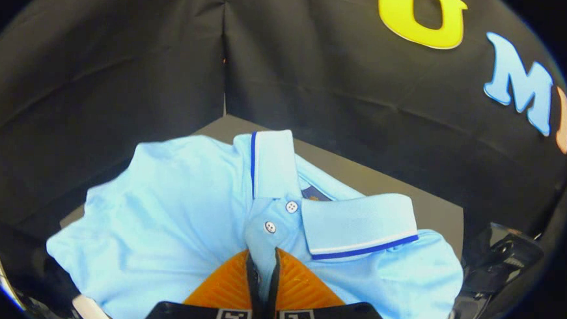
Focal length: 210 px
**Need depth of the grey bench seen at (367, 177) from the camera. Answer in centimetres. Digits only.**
27.1

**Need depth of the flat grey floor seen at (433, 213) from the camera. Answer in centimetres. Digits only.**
21.3

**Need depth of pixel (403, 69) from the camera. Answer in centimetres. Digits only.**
52.8

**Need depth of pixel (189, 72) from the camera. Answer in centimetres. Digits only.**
55.2

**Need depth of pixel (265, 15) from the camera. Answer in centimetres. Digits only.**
51.7

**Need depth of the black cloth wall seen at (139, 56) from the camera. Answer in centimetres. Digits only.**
42.4

